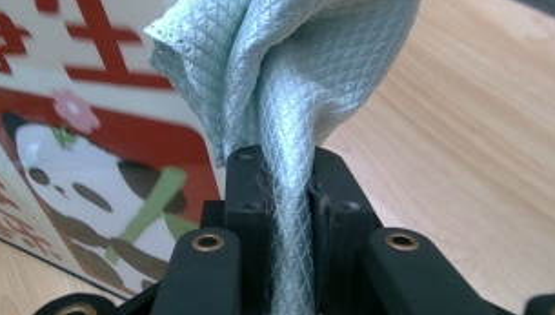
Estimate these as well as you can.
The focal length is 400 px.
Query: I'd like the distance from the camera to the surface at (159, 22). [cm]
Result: 8.0 cm
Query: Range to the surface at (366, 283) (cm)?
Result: 7.4 cm
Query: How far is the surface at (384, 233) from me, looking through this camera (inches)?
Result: 2.9 in
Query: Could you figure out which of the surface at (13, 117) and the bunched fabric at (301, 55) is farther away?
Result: the surface at (13, 117)
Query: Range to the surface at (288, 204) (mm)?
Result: 87 mm
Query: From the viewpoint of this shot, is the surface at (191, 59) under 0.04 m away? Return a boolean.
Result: false
